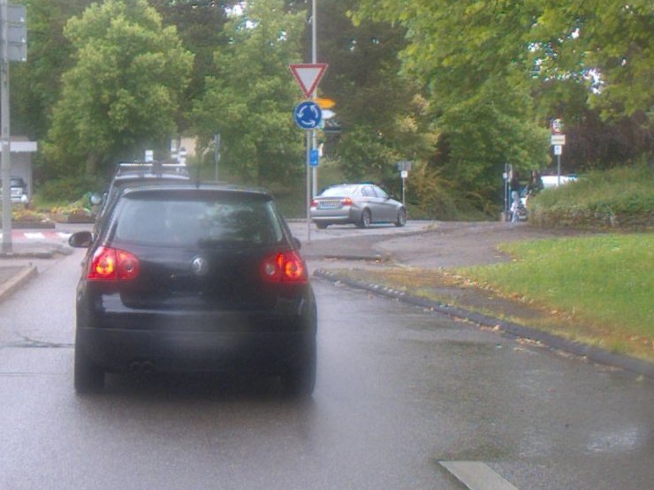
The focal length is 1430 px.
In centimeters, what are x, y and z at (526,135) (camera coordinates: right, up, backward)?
(1075, 570, -7924)

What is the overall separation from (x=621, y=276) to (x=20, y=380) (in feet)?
31.4

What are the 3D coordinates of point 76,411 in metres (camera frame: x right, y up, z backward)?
(-1.64, -1.05, -9.33)

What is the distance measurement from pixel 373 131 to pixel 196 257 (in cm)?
6457

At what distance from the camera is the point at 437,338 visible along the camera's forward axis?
14214 mm

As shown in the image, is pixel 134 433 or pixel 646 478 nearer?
pixel 646 478

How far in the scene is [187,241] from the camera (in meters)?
9.62

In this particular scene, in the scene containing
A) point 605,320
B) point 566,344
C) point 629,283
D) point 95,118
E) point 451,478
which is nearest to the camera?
point 451,478

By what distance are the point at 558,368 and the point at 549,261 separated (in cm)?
979

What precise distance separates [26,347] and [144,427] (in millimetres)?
4064

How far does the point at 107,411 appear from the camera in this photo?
9472 mm

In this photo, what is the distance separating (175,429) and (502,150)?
71.2 meters

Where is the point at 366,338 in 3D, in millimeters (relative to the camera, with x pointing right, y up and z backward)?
(370, -872, -14196)

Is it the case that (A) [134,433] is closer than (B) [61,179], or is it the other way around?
(A) [134,433]

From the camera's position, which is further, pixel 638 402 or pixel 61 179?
pixel 61 179

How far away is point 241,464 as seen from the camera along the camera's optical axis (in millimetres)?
7638

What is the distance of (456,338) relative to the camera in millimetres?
14275

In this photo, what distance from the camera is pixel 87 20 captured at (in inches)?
2557

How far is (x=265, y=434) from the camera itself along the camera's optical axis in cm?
912

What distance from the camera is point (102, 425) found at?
8871mm

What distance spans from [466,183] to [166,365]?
70.3 m

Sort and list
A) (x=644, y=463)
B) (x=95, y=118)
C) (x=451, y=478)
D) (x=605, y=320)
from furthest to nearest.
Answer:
(x=95, y=118), (x=605, y=320), (x=644, y=463), (x=451, y=478)

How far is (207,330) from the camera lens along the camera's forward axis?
9.50m
